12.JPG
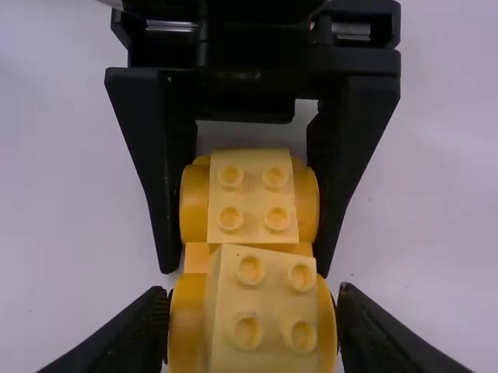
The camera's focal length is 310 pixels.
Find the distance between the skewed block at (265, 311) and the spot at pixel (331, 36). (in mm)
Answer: Roughly 92 mm
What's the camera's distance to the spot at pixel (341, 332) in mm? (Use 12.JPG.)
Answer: Roughly 92 mm
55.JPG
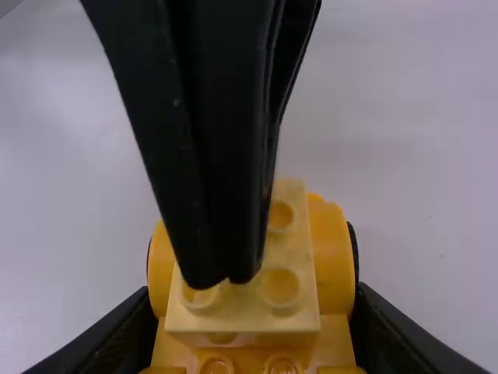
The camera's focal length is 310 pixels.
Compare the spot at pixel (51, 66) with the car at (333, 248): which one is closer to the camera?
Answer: The car at (333, 248)
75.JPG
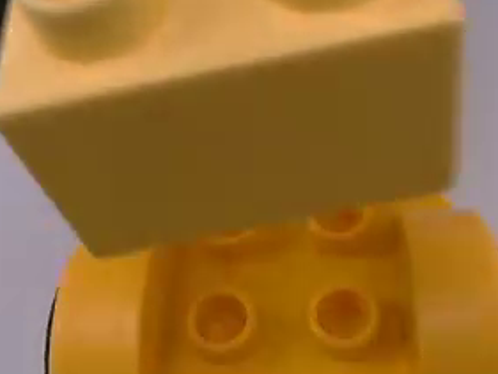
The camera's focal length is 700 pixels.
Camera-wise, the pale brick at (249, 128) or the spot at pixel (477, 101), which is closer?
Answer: The pale brick at (249, 128)
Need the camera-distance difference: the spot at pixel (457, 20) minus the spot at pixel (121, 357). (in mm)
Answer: Roughly -33 mm
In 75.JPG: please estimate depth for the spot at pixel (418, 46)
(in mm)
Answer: Roughly 45 mm
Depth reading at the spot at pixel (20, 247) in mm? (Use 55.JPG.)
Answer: Roughly 134 mm
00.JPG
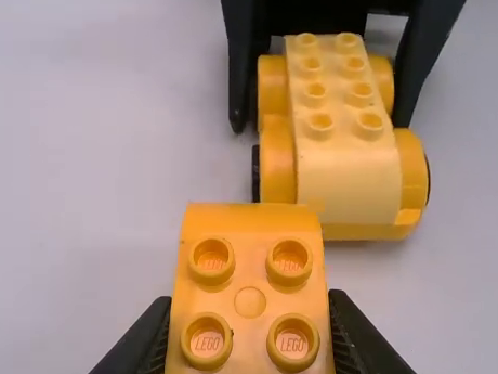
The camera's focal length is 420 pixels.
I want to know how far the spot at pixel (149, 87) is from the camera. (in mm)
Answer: Roughly 216 mm
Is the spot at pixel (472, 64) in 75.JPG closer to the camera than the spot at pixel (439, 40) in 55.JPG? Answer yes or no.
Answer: Yes
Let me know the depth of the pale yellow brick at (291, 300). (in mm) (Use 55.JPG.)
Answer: Roughly 63 mm
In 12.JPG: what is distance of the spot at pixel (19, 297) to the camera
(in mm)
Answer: Roughly 127 mm
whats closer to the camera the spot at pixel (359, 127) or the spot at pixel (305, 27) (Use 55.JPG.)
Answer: The spot at pixel (305, 27)
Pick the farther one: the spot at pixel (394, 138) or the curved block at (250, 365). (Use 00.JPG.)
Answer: The spot at pixel (394, 138)
